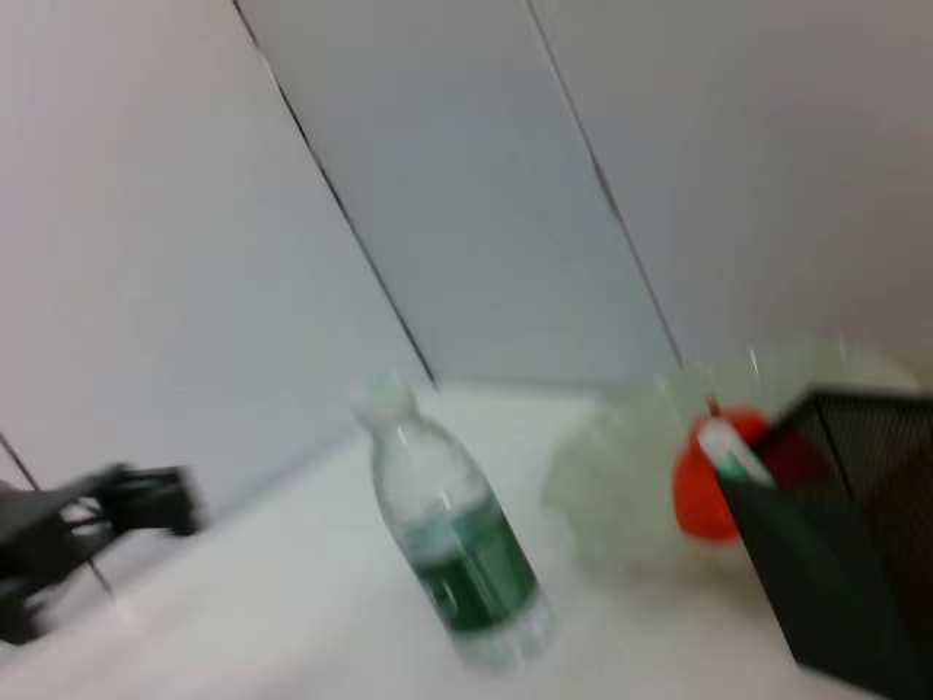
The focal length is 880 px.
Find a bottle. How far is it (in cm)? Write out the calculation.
Pixel: (454, 553)
Endpoints: (374, 391), (524, 660)
Span in pixels = √((524 - 374)² + (660 - 391)²) = 308 px
True span ≈ 17.3 cm
Distance = focal length × true span / span in pixels = 880 × 17.3 / 308 = 49.4 cm
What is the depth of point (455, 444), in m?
0.475
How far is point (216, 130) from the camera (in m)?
0.884
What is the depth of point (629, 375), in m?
0.747
